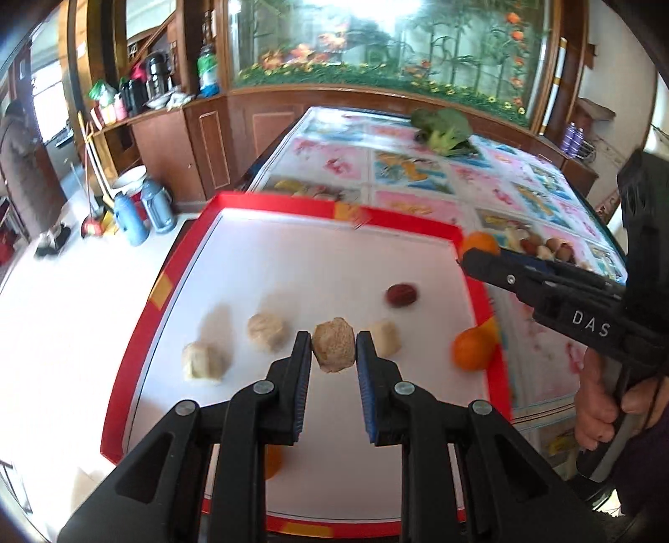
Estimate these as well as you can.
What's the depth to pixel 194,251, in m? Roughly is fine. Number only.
0.20
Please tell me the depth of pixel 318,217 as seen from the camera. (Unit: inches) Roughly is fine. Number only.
10
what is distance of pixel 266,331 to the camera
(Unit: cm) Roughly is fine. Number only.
16
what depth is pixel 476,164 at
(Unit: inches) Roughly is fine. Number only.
17
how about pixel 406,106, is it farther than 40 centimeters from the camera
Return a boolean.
true
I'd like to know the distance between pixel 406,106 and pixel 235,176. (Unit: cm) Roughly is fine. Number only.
102
